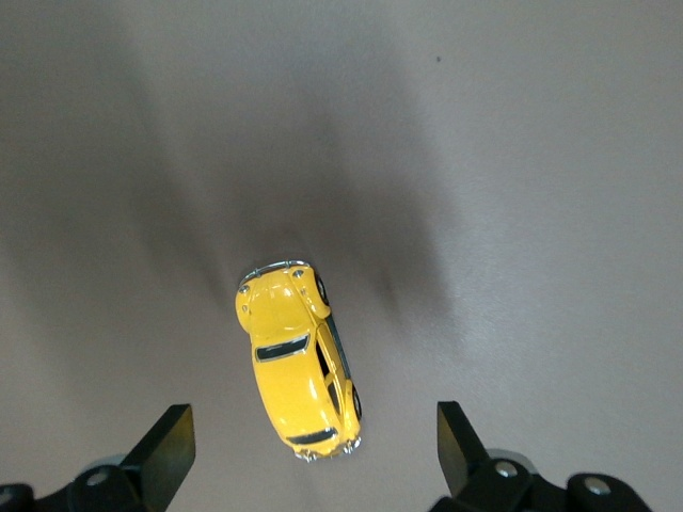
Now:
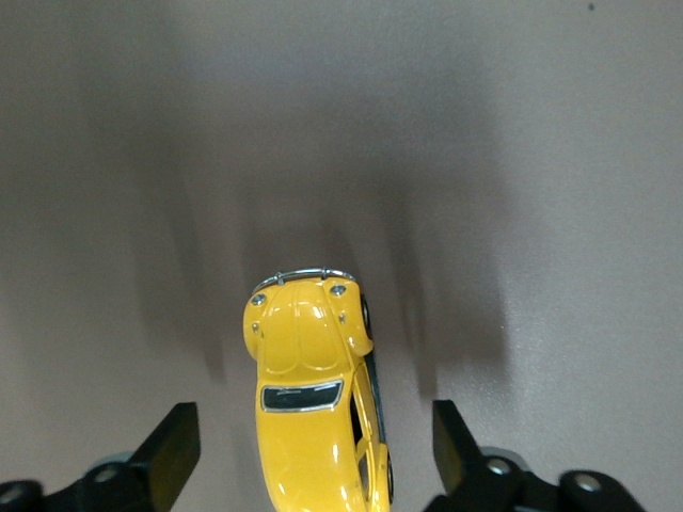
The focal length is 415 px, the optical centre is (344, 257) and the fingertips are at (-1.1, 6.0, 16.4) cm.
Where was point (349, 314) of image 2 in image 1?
[308, 288]
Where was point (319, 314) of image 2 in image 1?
[288, 292]
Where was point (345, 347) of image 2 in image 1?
[308, 311]
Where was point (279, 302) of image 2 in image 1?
[258, 289]
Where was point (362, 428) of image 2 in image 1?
[328, 365]
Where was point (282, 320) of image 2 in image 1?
[262, 301]
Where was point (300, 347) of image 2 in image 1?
[277, 317]
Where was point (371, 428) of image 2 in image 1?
[336, 366]
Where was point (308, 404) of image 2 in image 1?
[286, 352]
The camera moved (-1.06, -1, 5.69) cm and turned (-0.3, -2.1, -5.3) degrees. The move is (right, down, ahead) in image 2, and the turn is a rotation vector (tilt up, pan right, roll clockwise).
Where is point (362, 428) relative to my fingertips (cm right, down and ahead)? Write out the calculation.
In image 1: (328, 365)
Lens distortion: small
Corrected for the turn = (328, 365) rotated by (0.3, 2.1, 5.3) degrees = (333, 361)
Shift in y = 361 - 428 = -67 px
Pixels from centre = 361 - 257 = 104 px
Depth = (focal length · move down - pixels from centre · move ahead) / shift = (415 · (-1) - 104 · 5.69) / (-67) = (-415 - 591.76) / (-67) = -1006.76 / (-67) = 15.0 cm
Right of the camera = (x - centre x) · depth / focal length = (362 - 344) · 15.0 / 415 = 0.7 cm
Down from the camera = (y - centre y) · depth / focal length = (428 - 257) · 15.0 / 415 = 6.2 cm
From the fingertips = (right, down, depth) - fingertips = (0.7, 6.2, 15.0) - (-1.1, 6.0, 16.4) = (1.8, 0.2, -1.4) cm
Would closing now pinch that exact spot? yes
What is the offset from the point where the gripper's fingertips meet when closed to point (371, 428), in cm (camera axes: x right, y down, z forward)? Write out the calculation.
In image 1: (336, 366)
Lens distortion: small
Corrected for the turn = (336, 366) rotated by (0.3, 2.1, 5.3) degrees = (341, 363)
Shift in y = 363 - 428 = -65 px
Pixels from centre = 363 - 257 = 106 px
Depth = (focal length · move down - pixels from centre · move ahead) / shift = (415 · (-1) - 106 · 5.69) / (-65) = (-415 - 603.14) / (-65) = -1018.14 / (-65) = 15.7 cm
Right of the camera = (x - centre x) · depth / focal length = (371 - 344) · 15.7 / 415 = 1.0 cm
Down from the camera = (y - centre y) · depth / focal length = (428 - 257) · 15.7 / 415 = 6.5 cm
From the fingertips = (right, down, depth) - fingertips = (1.0, 6.5, 15.7) - (-1.1, 6.0, 16.4) = (2.1, 0.5, -0.7) cm
Would closing now pinch that exact spot? maybe
